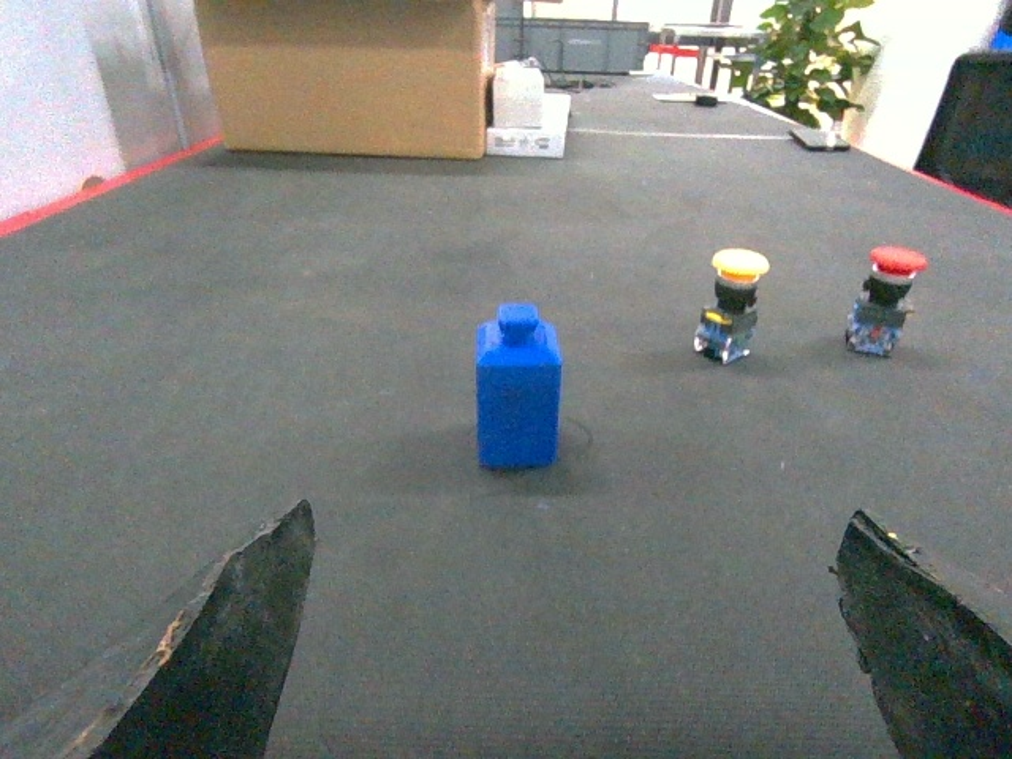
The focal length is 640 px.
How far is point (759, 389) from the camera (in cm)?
46.6
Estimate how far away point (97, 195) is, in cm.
88.4
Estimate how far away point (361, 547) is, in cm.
32.9
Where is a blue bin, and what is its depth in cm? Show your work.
Position in the image: (517, 356)
Endpoints: (519, 304), (519, 467)
Size in pixels = 467 - 304 = 163 px
Physical size ≈ 9.6 cm
Distance = focal length · physical size / size in pixels = 640 · 9.6 / 163 = 37.7 cm
